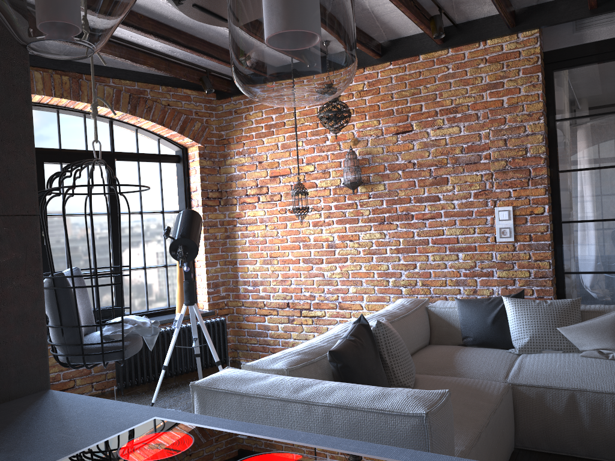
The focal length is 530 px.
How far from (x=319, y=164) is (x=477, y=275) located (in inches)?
64.9

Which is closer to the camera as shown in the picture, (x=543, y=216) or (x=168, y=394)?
(x=543, y=216)

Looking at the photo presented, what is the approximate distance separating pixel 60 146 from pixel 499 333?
3778 mm

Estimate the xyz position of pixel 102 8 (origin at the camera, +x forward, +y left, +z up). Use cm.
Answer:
(109, 42, 46)

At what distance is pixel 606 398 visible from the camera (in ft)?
8.66

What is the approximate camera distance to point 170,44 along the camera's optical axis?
12.3 ft

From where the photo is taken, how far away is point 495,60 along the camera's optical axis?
3926mm

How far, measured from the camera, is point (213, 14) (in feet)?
7.26

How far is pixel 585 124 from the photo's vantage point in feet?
12.5

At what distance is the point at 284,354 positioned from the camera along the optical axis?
255cm

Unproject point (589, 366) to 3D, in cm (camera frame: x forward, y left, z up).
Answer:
(290, -153, -72)

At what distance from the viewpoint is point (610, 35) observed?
3698 mm

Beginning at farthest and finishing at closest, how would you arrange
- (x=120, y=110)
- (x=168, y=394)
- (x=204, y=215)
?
(x=204, y=215), (x=120, y=110), (x=168, y=394)

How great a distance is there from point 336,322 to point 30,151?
3483mm

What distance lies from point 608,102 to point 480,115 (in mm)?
853

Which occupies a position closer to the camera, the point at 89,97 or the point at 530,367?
the point at 530,367

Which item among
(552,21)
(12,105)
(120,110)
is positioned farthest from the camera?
(120,110)

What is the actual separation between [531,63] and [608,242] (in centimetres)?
139

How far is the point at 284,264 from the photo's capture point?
4.94 meters

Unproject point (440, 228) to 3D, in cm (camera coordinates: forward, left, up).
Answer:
(419, -105, 4)

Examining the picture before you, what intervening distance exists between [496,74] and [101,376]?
3933 millimetres

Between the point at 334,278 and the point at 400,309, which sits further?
the point at 334,278

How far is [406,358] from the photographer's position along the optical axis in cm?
279
